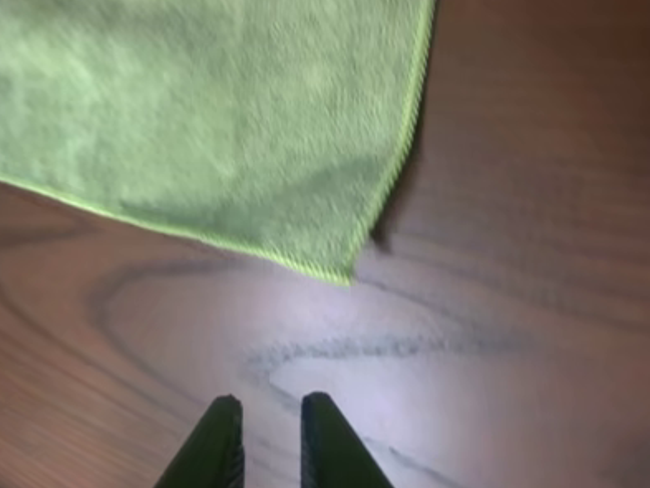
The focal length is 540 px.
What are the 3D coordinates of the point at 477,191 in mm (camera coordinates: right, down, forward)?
(49, -17, 180)

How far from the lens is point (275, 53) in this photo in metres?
0.197

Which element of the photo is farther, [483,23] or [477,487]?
[477,487]

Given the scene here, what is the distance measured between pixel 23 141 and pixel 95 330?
0.340 feet

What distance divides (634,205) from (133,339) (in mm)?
212

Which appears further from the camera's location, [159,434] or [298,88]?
[159,434]

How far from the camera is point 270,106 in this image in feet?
0.663

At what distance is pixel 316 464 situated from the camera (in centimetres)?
7.1

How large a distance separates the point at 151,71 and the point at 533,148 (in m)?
0.151

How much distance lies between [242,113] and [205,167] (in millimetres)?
28

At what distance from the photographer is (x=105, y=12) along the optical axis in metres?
0.223

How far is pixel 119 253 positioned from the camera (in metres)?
0.248

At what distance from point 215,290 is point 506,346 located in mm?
116

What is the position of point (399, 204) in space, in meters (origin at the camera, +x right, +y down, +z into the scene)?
(0.025, -0.014, 0.191)

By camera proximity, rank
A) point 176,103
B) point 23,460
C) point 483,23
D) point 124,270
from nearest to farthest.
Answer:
1. point 483,23
2. point 176,103
3. point 124,270
4. point 23,460

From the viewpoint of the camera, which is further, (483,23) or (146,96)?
(146,96)

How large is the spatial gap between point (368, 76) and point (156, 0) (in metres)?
0.097

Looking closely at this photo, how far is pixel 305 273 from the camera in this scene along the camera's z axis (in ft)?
0.691

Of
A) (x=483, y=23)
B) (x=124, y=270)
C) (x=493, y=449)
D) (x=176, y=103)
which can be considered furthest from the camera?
(x=124, y=270)

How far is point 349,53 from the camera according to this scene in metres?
0.186

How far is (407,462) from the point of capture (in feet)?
0.688

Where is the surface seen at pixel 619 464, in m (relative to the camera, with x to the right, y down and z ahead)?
(0.092, 0.069, 0.181)

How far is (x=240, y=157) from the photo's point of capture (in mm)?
211
